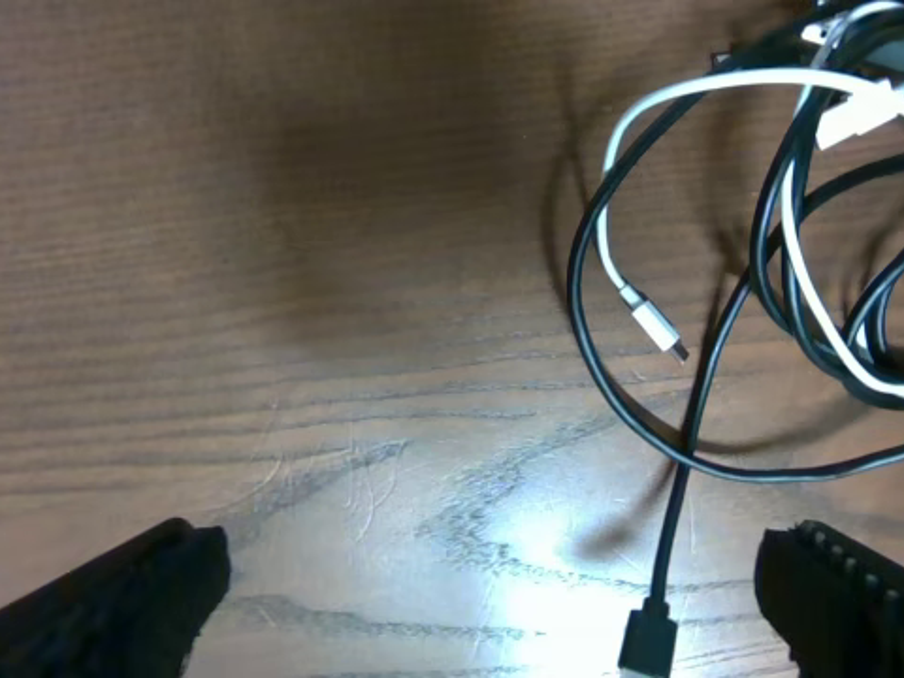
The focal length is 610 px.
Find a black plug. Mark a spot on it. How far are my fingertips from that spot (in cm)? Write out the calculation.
Where the fingertips would meet: pixel (489, 556), depth ~ 9.5 cm
Black plug: pixel (648, 646), depth ~ 20.3 cm
Forward = object depth - fingertip depth = 20.3 - 9.5 = 10.8 cm
Right of the fingertips ~ 5.2 cm
Down from the fingertips ~ 6.9 cm
Distance = sqrt(forward**2 + right**2 + down**2) = sqrt(10.8**2 + 5.2**2 + 6.9**2) = 13.8 cm
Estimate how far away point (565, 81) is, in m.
0.201
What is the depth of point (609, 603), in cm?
21.9
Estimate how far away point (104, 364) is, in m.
0.199
